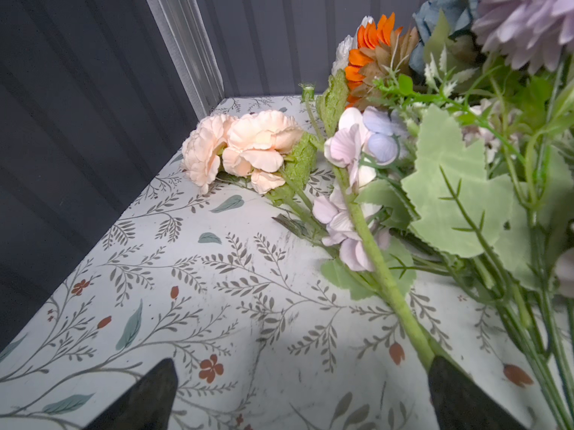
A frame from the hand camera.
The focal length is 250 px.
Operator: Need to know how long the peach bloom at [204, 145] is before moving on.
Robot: 5.9 centimeters.
